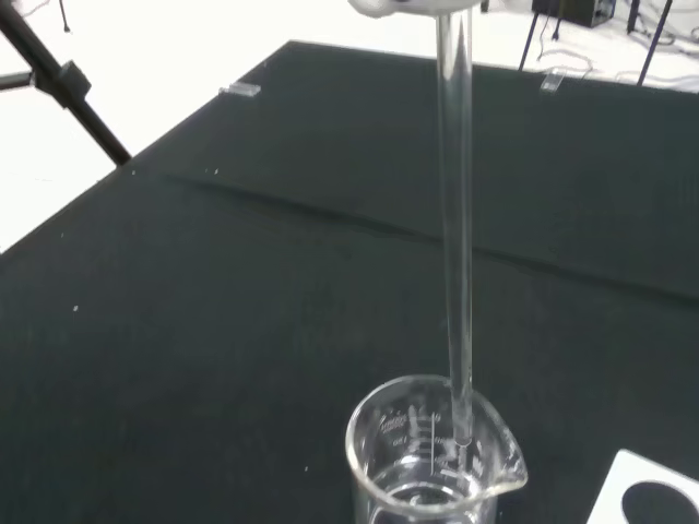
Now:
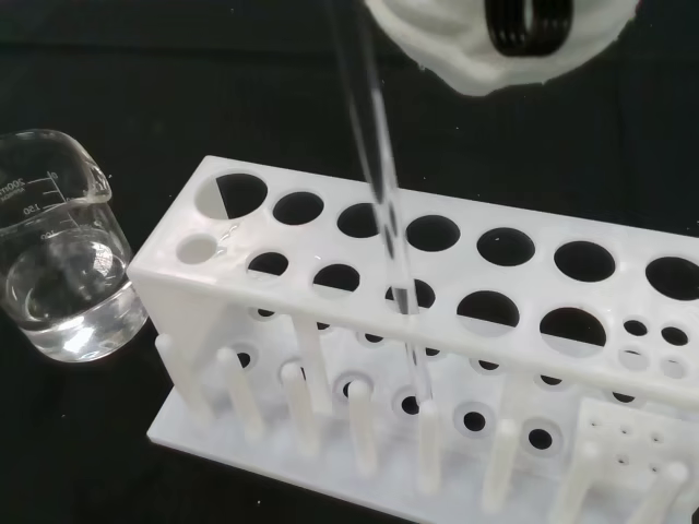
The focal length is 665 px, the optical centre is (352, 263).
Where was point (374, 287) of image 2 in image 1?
out of view
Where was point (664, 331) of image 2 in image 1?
out of view
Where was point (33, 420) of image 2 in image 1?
out of view
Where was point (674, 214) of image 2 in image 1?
out of view
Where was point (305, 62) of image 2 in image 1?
[624, 291]
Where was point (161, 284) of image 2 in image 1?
out of view
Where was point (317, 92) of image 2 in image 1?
[642, 330]
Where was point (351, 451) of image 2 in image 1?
out of view
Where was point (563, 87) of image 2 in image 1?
out of view
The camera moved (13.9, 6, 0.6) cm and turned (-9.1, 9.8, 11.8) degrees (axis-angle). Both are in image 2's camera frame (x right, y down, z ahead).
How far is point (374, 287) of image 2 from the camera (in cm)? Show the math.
Same point in image 1: out of view, so can't triangulate
Depth by eye ~ 24.4 cm
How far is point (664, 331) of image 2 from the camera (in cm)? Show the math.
Same point in image 1: out of view, so can't triangulate
Depth by eye ~ 22.9 cm
